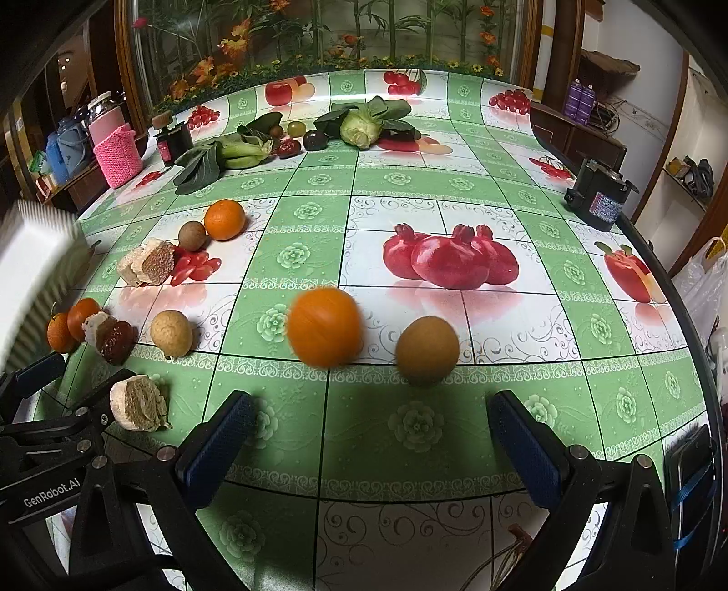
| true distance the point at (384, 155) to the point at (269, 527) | 31 cm |
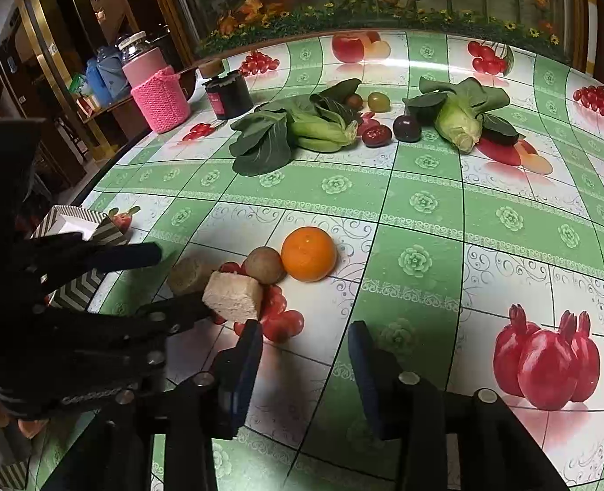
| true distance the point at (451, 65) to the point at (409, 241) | 31 cm |
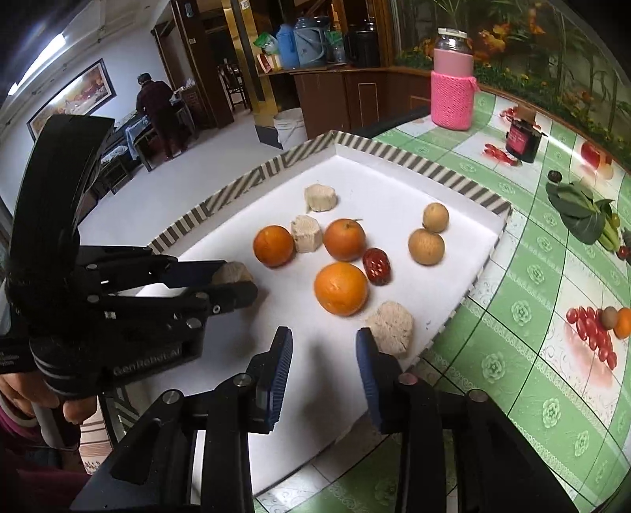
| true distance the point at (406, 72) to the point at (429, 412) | 138 cm |
